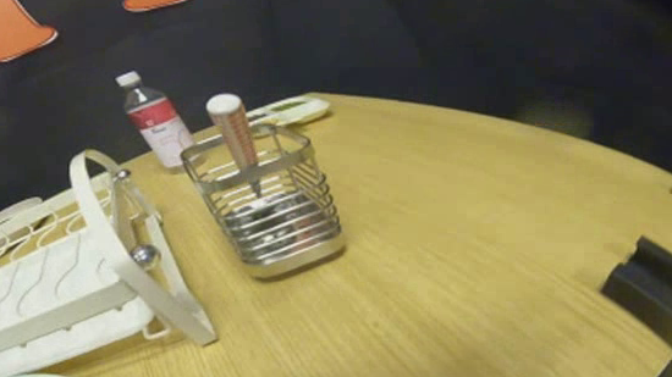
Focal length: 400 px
Tell me: the white dish rack at pixel [18, 301] or the red label at pixel [155, 116], which is nearer the camera? -> The white dish rack.
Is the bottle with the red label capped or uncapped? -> The bottle is capped with a white lid.
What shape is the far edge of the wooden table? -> Curved
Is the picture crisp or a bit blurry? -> A bit blurry
